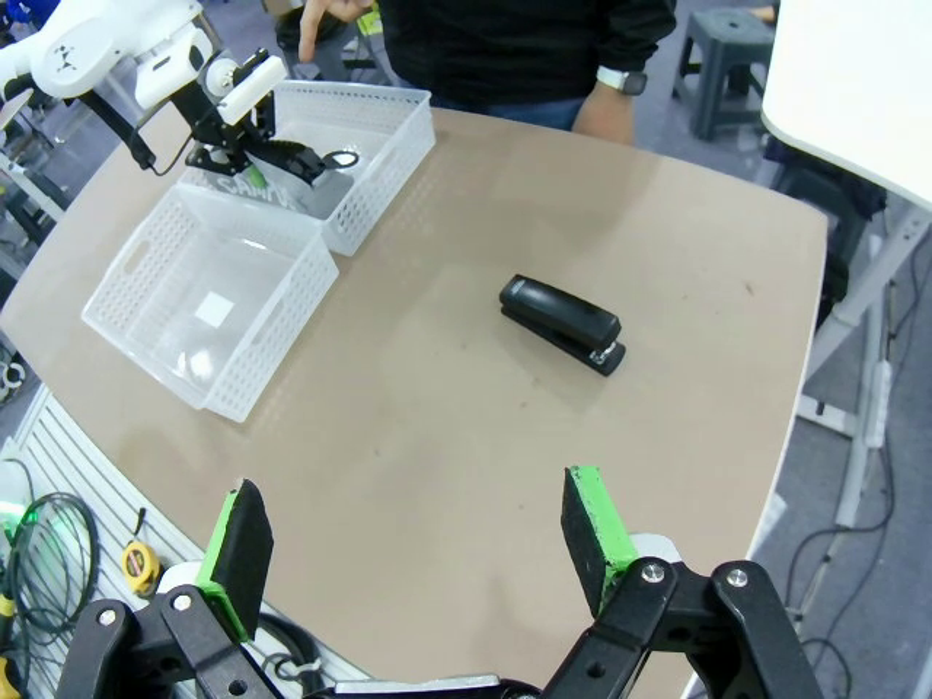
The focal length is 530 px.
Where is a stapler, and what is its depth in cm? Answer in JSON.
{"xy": [564, 325], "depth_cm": 42.7}
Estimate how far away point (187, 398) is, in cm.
43.5
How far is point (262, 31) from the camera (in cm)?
273.9
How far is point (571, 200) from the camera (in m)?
0.538
